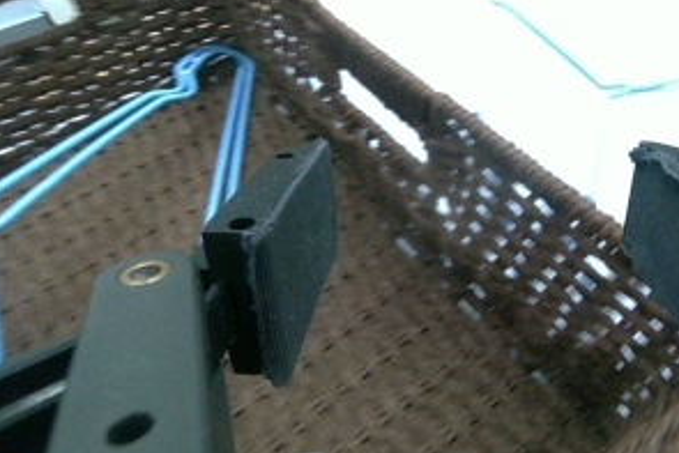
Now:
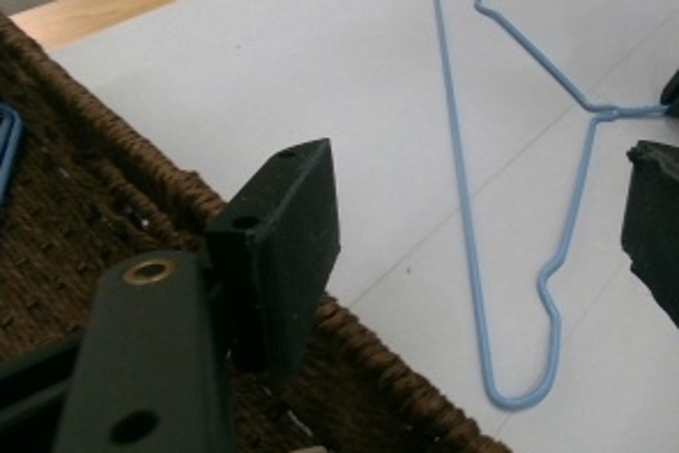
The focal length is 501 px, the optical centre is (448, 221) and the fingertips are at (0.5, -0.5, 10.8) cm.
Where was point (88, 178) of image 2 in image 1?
[328, 107]
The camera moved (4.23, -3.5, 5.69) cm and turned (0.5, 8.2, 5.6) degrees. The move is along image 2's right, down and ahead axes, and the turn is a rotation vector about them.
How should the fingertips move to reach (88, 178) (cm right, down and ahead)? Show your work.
Same point in image 1: (328, 107)
Lens distortion: small
Corrected for the turn = (328, 107) rotated by (-0.5, -8.2, -5.6) degrees = (238, 123)
Shift in x = 238 - 88 = 150 px
Pixels from centre = 238 - 448 = -210 px
Depth = (focal length * move right - pixels from centre * move ahead) / shift = (501 * 4.23 - (-210) * 5.69) / 150 = (2119.23 - (-1194.9)) / 150 = 3314.13 / 150 = 22.1 cm
Right of the camera: about -16.1 cm
Down from the camera: about -1.9 cm
Offset = (right, down, depth) - fingertips = (-16.1, -1.9, 22.1) - (0.5, -0.5, 10.8) = (-16.6, -1.4, 11.3) cm
If I closed now, would that point be between the fingertips? no
